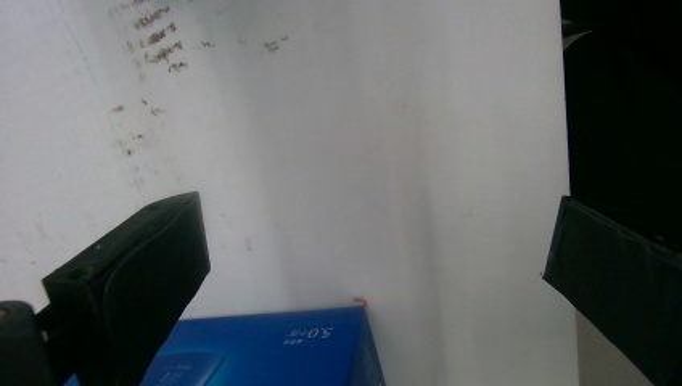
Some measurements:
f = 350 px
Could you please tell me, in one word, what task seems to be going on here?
Grasping
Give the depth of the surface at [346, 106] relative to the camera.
around 222 mm
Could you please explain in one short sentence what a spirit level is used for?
A spirit level is used to check whether a surface is perfectly horizontal or vertical.
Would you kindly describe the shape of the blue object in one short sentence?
It looks like a rectangular box with straight edges.
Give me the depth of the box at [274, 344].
around 242 mm
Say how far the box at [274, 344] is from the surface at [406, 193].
around 139 mm
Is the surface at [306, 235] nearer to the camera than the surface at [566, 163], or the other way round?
the surface at [566, 163]
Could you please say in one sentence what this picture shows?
Two dark gripper fingers reach in from the left and right over a whitish surface with brown scuff marks, with part of a blue box showing at the bottom.
